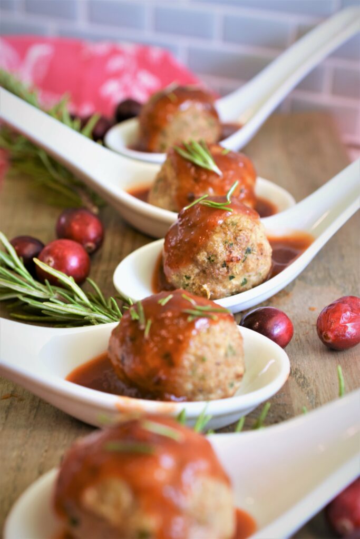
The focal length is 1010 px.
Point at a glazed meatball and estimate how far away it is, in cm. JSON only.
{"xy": [178, 348], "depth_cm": 27.0}
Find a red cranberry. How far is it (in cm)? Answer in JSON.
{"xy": [65, 260], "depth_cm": 34.4}
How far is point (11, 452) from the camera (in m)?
0.279
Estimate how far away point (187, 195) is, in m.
0.361
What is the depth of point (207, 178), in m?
0.359
